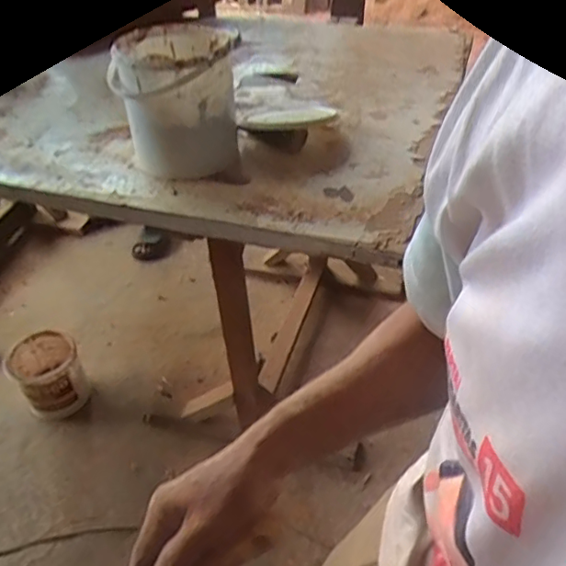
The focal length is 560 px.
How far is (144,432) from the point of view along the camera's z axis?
154.6 cm

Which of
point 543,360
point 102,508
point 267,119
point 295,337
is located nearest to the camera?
point 543,360

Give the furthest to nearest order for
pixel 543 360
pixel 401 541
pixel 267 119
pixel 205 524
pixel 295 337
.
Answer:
pixel 295 337, pixel 267 119, pixel 401 541, pixel 205 524, pixel 543 360

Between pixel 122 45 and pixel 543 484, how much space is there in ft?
2.753

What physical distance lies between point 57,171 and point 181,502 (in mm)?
677

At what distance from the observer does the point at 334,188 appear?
2.823 feet

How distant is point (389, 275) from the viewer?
1.864m

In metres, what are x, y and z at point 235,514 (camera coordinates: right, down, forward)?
(-0.036, 0.175, 0.424)

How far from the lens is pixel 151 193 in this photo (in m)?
0.871

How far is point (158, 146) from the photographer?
2.939ft

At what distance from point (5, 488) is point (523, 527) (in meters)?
1.475

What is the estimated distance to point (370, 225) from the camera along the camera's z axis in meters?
0.792

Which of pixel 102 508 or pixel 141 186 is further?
pixel 102 508

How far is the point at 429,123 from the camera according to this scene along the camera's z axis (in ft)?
3.310

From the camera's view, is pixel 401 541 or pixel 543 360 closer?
pixel 543 360

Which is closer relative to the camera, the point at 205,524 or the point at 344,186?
the point at 205,524

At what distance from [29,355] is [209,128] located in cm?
101.4

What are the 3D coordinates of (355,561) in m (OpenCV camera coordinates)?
(0.080, 0.309, 0.620)

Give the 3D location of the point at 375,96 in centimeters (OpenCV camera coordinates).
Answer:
(18.0, -36.5, 109.3)

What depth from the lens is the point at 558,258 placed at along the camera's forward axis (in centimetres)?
19.9

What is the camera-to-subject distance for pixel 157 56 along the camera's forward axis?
89.1cm

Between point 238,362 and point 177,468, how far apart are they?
37.5 centimetres

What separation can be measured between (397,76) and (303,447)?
3.032ft
